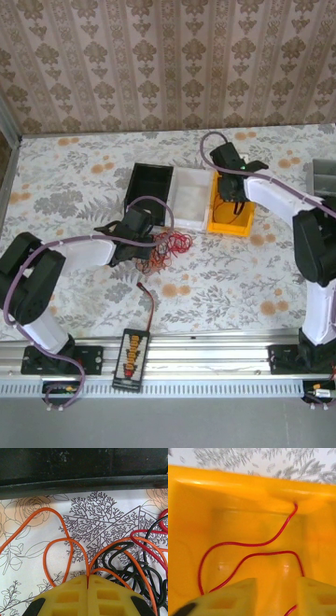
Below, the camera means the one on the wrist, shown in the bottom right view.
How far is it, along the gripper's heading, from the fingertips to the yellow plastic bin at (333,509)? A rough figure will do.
Estimated 3 centimeters.
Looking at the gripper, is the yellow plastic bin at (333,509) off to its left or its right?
Right, as far as I can tell.
